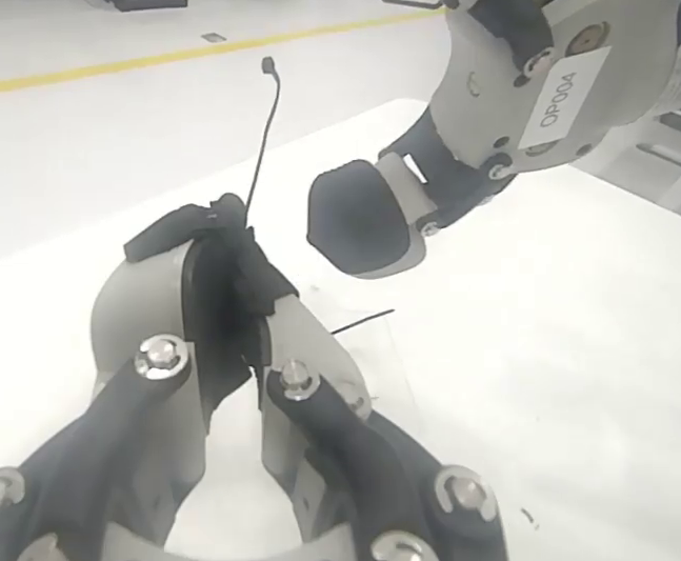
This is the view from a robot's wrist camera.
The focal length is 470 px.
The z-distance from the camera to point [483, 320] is 451 mm.
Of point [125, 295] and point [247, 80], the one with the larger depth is point [247, 80].
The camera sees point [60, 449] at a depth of 73 mm.
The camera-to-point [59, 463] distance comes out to 70 mm.
